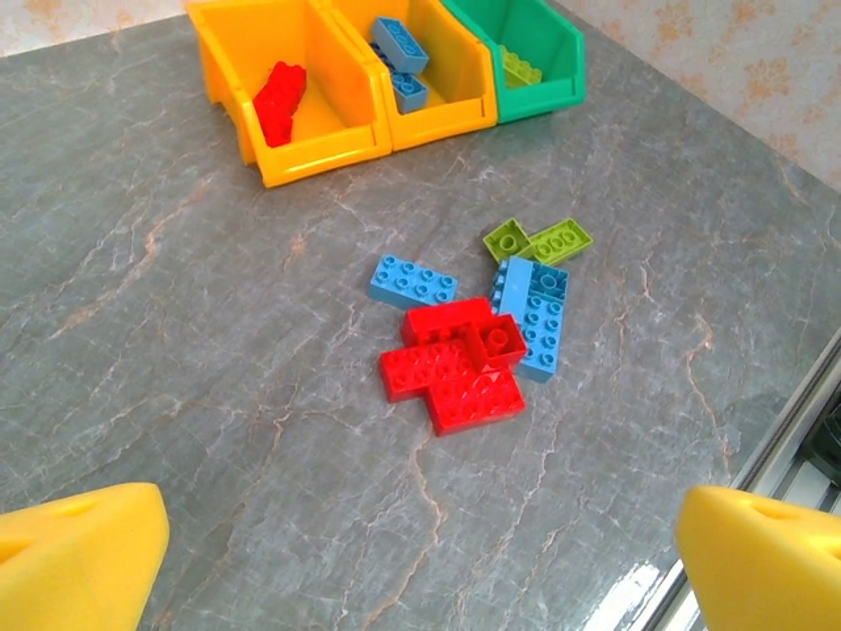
- what depth is the green bin at
Reply in plain English.
- Estimated at 58 centimeters.
- Does the blue brick at [401, 283] measure less than 7 centimeters from side to side? Answer yes or no.
- yes
- How far off is the blue brick at [401, 283] from whoever took this picture? Reply in plain English.
- Somewhere near 40 centimeters.
- Length of the blue brick at [401, 283]? Reply in plain English.
- around 6 centimeters
